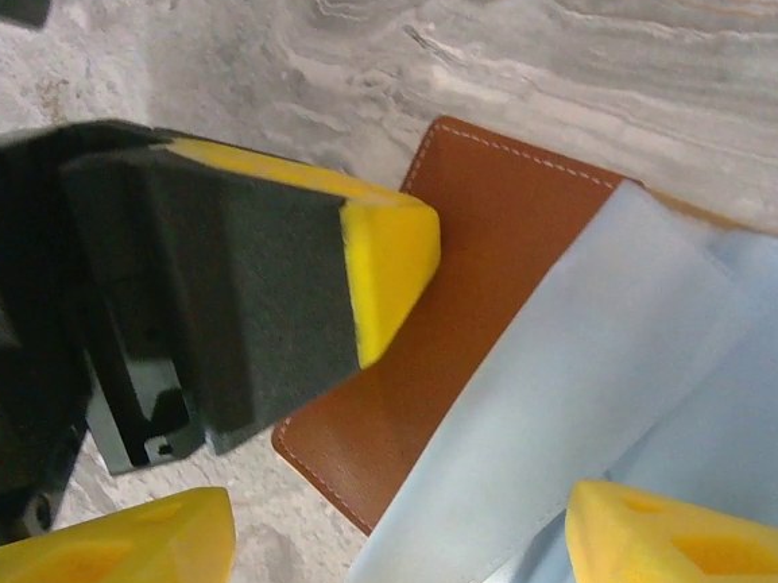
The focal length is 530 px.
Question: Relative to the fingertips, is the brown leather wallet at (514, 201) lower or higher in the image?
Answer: higher

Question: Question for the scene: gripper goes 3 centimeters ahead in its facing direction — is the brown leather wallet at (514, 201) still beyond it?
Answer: yes

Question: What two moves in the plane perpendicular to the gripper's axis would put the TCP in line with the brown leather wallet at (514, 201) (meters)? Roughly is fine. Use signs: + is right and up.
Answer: 0.03, 0.04

